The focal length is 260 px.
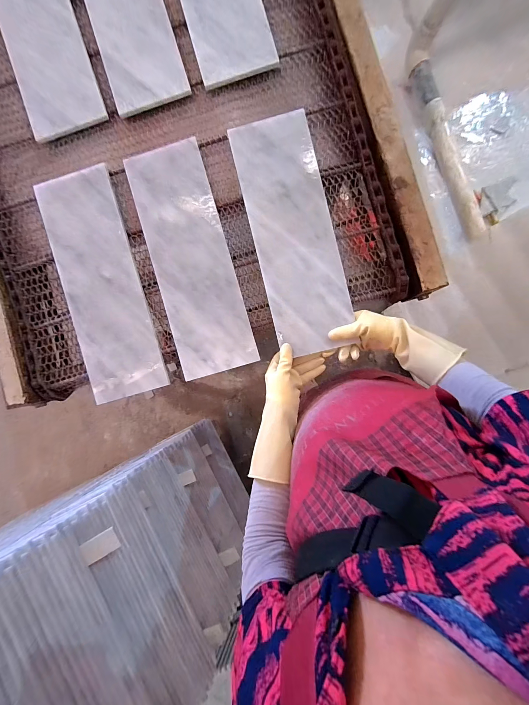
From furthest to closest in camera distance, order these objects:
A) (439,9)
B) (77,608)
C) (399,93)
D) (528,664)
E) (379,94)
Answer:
(399,93) → (439,9) → (379,94) → (77,608) → (528,664)

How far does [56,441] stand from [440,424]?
72.13 inches

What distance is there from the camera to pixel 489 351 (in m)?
1.285

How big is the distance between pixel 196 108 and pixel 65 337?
0.574 meters

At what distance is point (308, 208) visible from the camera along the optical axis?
526 millimetres

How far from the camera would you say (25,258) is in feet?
1.888

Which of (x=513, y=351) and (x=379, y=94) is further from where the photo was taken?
(x=513, y=351)

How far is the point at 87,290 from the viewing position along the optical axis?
0.549m

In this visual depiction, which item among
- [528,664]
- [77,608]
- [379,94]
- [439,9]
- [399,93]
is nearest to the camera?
[528,664]

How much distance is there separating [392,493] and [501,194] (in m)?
2.123

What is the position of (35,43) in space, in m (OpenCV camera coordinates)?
(-0.486, -0.654, 0.558)

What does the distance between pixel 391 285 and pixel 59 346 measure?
0.723m

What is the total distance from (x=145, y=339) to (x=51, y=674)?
1.690 ft

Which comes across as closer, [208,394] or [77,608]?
[77,608]

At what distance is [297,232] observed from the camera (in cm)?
52.8

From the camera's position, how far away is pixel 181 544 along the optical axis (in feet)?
2.259

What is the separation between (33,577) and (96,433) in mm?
1116

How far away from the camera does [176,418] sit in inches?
53.85

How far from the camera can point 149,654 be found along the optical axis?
19.45 inches

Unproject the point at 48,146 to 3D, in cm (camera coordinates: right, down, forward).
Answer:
(-47.3, -45.3, 57.9)

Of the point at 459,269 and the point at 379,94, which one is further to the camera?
the point at 459,269

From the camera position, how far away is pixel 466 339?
1.362 m

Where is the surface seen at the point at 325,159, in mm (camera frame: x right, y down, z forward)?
(127, -399, 546)
